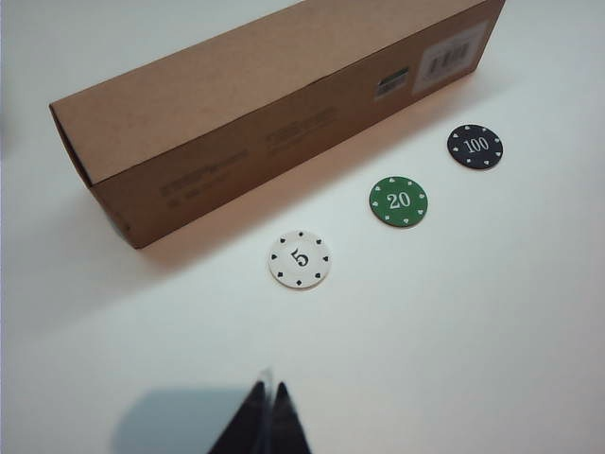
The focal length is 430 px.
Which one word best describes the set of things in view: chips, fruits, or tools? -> Chips
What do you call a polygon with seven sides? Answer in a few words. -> A heptagon
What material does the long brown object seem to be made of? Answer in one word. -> Cardboard
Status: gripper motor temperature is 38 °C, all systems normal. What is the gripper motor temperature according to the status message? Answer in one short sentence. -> The gripper motor temperature is 38 °C.
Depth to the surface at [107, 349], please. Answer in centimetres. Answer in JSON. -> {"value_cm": 23.7}
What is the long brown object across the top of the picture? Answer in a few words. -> A cardboard box
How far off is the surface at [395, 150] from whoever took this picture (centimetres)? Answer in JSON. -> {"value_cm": 30.7}
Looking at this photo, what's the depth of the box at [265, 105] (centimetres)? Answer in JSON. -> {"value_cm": 23.5}
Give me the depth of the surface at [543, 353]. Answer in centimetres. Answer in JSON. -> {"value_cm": 24.3}
